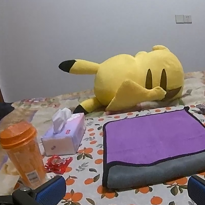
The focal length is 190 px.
1. 300 mm — is the folded towel near [159, 145] closer than that to the camera?
(a) No (b) Yes
a
2. If you stretched a string from the folded towel near [159, 145] straight to pixel [191, 141], how long would it be?
(a) 169 mm (b) 44 mm (c) 87 mm
c
3. How far from the camera would you say pixel [74, 141] is?
(a) 482 mm (b) 236 mm (c) 337 mm (d) 165 mm
a
